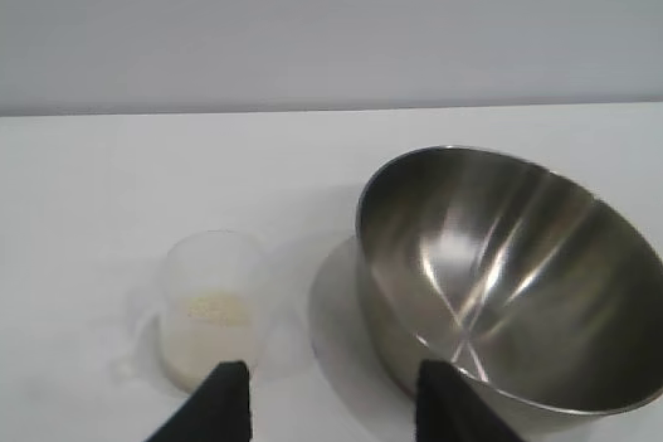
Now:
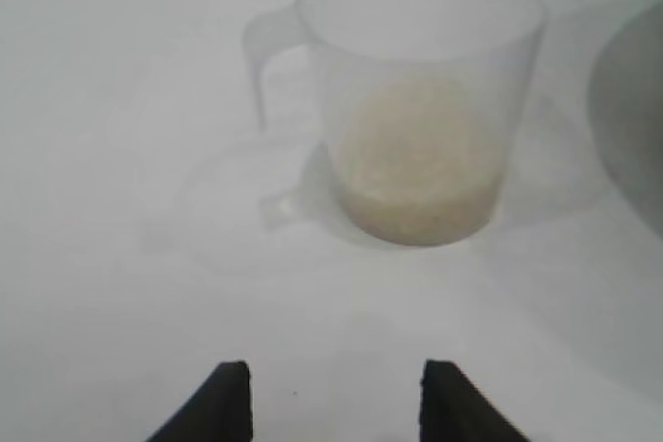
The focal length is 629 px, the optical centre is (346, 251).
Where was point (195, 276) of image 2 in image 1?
[69, 419]
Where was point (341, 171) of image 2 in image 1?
[167, 354]
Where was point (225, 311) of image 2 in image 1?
out of view
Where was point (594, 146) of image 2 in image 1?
[307, 334]
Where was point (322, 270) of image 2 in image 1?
[152, 413]
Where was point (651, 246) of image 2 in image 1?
[331, 397]
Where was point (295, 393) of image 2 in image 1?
out of view
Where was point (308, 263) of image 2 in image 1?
[143, 409]
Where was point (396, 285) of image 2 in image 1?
hidden
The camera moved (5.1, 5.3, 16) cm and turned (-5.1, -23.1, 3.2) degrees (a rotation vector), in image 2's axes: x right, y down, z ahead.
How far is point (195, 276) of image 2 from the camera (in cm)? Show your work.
Match in image 1: (69, 419)
Lens distortion: small
With the camera's turn undone = (69, 419) rotated by (5.1, 23.1, -3.2) degrees = (348, 355)
Disparity in x = 348 − 195 = 153 px
Pixels from centre = 348 − 346 = 2 px
Depth = (focal length × move right − pixels from centre × move ahead) ÷ disparity = (629 × 5.1 − 2 × 16) ÷ 153 = (3207.9 − 32) ÷ 153 = 3175.9 ÷ 153 = 20.8 cm
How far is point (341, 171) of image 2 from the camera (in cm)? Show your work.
Match in image 1: (167, 354)
Lens distortion: small
With the camera's turn undone = (167, 354) rotated by (5.1, 23.1, -3.2) degrees = (430, 297)
Disparity in y = 297 − 171 = 126 px
Pixels from centre = 297 − 251 = 46 px
Depth = (focal length × move down − pixels from centre × move ahead) ÷ disparity = (629 × 5.3 − 46 × 16) ÷ 126 = (3333.7 − 736) ÷ 126 = 2597.7 ÷ 126 = 20.6 cm
